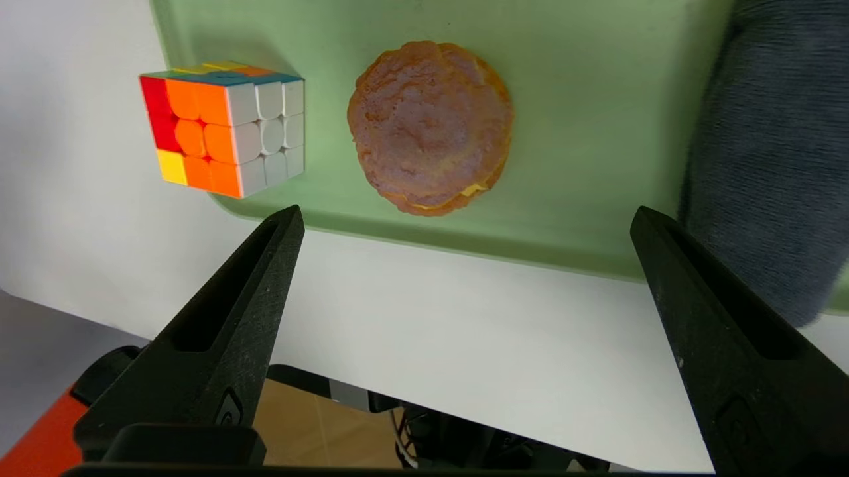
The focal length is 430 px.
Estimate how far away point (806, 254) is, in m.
0.141
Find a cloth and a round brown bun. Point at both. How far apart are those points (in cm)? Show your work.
Cloth: pixel (765, 191), depth ≈ 13.7 cm
Round brown bun: pixel (428, 106), depth ≈ 15.8 cm
Offset in the image plane ≈ 11.3 cm
Depth offset = 15.8 - 13.7 = 2.1 cm
Distance = √(offset in the image plane² + depth offset²) = √(11.3² + 2.1²) = 11.5 cm
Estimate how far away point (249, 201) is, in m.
0.291
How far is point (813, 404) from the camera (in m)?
0.062
